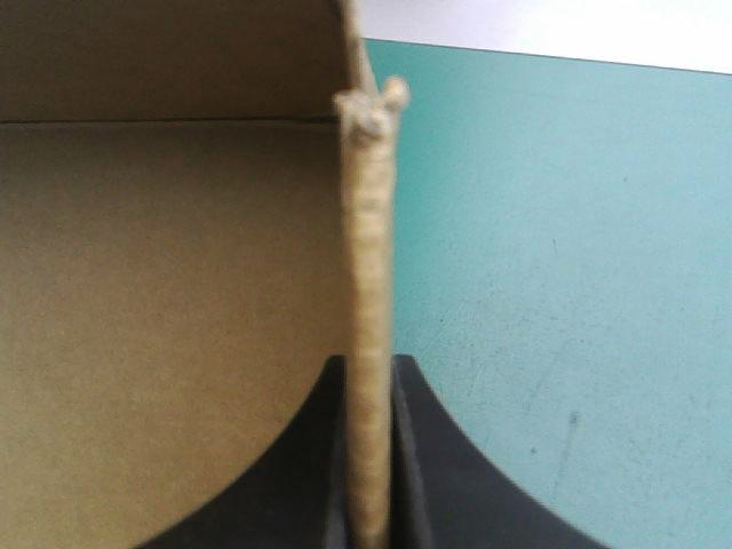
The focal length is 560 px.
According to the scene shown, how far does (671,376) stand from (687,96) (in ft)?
0.902

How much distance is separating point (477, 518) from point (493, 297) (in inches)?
16.07

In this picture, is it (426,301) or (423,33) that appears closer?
(426,301)

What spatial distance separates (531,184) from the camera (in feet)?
1.675

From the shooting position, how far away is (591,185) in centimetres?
50.0

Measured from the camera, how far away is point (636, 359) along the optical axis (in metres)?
0.421

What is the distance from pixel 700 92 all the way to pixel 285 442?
0.579 m

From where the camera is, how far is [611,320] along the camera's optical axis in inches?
17.25

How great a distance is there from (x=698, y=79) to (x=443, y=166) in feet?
0.833

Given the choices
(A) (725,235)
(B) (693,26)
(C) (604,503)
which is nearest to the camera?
(C) (604,503)

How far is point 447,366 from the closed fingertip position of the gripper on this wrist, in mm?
331

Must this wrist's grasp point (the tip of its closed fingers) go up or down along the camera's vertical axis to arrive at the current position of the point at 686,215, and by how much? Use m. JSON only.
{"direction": "up", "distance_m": 0.059}

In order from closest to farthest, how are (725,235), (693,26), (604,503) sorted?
1. (604,503)
2. (725,235)
3. (693,26)

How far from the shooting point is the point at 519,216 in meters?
0.496

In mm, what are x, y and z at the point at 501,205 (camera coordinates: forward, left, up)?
(505, -122, 38)

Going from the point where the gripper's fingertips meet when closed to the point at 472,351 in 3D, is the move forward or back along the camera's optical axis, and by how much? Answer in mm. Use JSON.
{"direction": "forward", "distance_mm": 321}

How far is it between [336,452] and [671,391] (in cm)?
40.0

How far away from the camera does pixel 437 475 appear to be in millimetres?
76

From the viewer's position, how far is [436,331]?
1.499 ft

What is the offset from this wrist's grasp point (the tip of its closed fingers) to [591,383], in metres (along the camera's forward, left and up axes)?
(0.295, -0.165, -0.068)

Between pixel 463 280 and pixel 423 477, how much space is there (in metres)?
0.406

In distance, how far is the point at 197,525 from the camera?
0.062 meters

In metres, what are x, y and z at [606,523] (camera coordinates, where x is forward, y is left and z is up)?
(0.373, -0.158, -0.180)

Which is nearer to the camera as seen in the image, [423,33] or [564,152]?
[564,152]

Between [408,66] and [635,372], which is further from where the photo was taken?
[408,66]

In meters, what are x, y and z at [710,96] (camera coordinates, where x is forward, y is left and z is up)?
(0.527, -0.320, 0.140)

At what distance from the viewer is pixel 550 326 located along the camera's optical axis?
1.455ft
